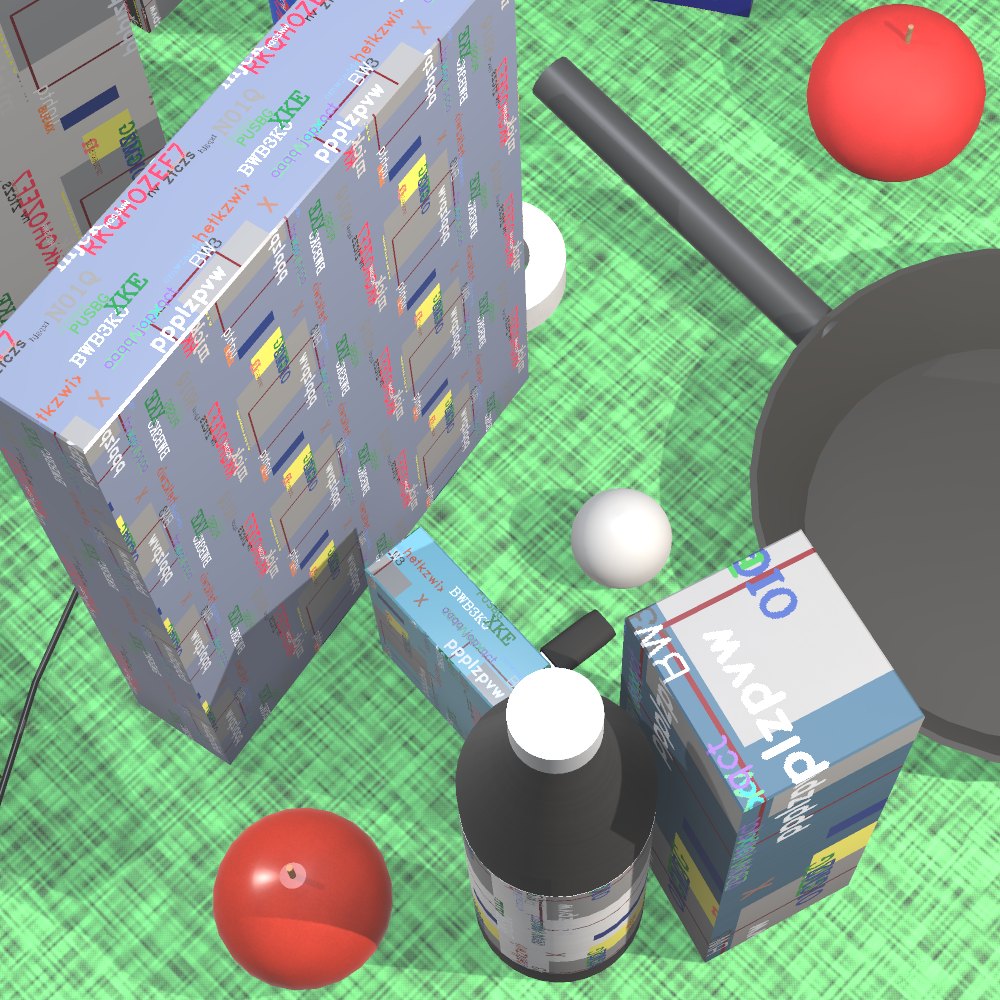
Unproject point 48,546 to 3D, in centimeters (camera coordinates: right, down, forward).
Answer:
(-19.8, 2.0, 88.5)

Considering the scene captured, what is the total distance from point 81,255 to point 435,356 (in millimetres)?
207

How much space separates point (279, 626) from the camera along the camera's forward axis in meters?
0.802

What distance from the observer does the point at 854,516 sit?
87.5cm

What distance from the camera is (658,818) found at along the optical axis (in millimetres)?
750

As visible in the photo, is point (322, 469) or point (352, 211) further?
point (322, 469)

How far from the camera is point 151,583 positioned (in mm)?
674

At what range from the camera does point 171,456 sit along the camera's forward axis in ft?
2.090

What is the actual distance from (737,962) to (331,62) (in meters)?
0.384

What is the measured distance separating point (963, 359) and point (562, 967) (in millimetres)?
333

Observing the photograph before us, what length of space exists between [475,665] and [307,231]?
0.201 m

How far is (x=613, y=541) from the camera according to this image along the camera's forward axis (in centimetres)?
83.3

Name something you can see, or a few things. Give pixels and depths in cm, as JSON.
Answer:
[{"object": "plug", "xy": [578, 641], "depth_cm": 84.8}]

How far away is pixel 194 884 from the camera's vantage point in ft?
2.678

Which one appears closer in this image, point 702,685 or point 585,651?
point 702,685

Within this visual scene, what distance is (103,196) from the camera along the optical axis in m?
0.889

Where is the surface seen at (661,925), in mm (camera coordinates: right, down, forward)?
(64, 169, 803)

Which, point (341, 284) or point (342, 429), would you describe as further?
point (342, 429)
